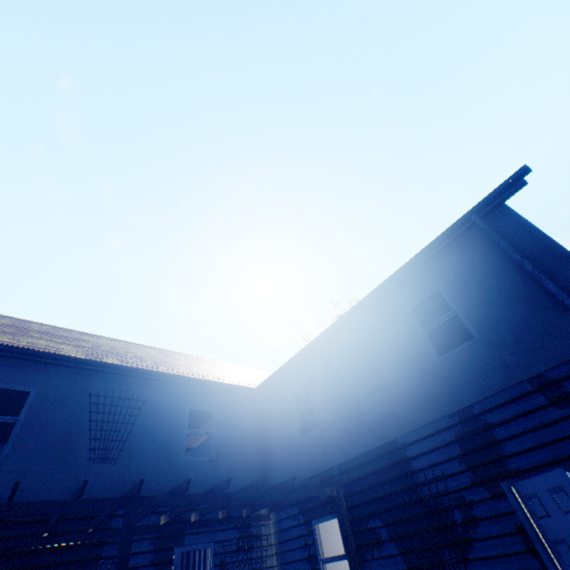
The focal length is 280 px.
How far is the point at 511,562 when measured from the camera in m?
4.44

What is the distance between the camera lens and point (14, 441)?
6527mm

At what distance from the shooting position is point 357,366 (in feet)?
26.3

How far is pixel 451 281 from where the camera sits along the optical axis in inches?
263

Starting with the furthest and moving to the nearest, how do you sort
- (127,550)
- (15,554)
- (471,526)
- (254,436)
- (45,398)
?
1. (254,436)
2. (45,398)
3. (15,554)
4. (471,526)
5. (127,550)

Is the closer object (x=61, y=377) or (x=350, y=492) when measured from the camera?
(x=350, y=492)

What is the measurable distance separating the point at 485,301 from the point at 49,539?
10312mm

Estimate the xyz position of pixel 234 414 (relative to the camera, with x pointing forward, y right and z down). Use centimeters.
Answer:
(1026, -181, 466)

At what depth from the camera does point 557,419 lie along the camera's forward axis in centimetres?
456

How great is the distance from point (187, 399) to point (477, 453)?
26.6 ft

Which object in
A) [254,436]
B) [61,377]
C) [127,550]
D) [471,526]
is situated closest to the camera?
[127,550]

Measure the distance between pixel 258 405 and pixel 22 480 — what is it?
6802mm

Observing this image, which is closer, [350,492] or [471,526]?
[471,526]

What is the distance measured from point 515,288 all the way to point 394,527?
18.0 feet

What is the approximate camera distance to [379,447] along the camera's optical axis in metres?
6.73

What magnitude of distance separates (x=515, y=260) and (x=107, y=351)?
488 inches

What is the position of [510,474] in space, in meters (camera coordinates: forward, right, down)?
(4.78, 3.78, 3.17)

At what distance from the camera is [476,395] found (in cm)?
554

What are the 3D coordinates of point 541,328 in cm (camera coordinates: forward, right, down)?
(509, 459, 77)

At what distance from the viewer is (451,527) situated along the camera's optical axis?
518 centimetres

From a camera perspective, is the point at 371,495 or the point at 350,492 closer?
the point at 371,495

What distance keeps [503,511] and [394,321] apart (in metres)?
4.06

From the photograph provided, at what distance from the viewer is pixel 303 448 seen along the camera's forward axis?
8625 mm
